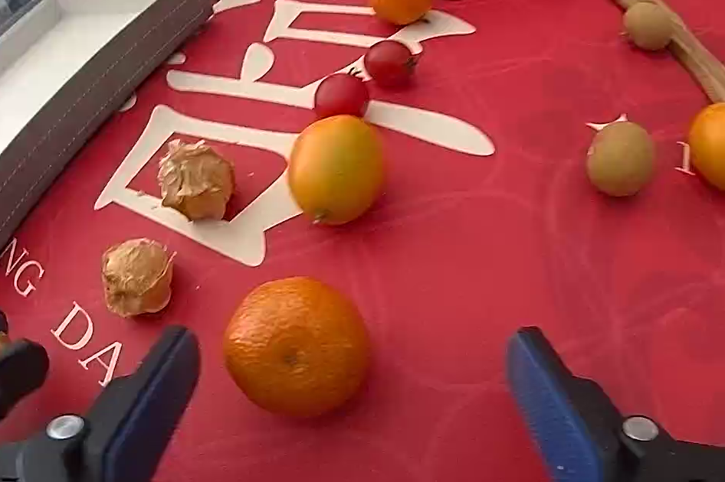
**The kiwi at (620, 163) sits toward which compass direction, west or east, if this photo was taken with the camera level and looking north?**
East

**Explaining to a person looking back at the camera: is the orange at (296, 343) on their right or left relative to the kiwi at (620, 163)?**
Right

